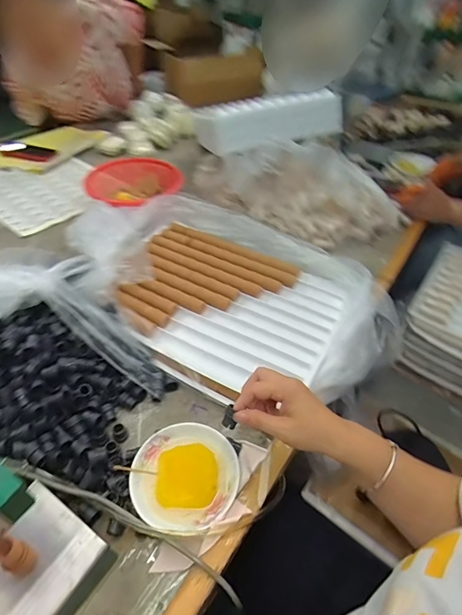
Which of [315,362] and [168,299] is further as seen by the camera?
[168,299]

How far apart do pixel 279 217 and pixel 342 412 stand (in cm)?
47.9

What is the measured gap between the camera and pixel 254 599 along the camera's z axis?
571 millimetres

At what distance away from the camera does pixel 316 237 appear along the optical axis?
2.876ft

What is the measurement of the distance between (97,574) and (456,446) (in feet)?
2.73

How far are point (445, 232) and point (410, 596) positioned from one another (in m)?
0.94

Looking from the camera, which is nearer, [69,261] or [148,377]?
[148,377]

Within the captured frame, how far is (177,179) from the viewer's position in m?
0.96

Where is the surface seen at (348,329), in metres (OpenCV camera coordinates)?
(0.197, 0.037, 0.634)

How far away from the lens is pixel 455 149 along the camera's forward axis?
1272 mm

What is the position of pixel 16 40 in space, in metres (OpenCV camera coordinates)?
(-0.632, -0.788, 1.119)

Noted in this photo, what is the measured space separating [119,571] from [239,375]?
281mm

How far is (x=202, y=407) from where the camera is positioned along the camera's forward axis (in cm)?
57.6

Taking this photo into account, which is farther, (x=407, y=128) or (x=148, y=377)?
(x=407, y=128)

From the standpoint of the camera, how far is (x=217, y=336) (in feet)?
2.06

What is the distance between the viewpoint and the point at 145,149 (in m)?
1.19

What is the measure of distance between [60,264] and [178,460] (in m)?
0.37

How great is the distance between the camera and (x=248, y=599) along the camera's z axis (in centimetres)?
57.1

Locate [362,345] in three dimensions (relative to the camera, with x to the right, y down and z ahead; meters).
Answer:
(0.215, 0.062, 0.622)

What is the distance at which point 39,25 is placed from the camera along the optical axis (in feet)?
3.53

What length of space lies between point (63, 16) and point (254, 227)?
877 millimetres

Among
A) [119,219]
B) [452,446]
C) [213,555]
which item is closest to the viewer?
[213,555]

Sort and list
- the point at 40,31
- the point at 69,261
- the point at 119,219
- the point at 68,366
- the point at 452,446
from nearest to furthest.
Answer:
the point at 68,366
the point at 69,261
the point at 119,219
the point at 452,446
the point at 40,31
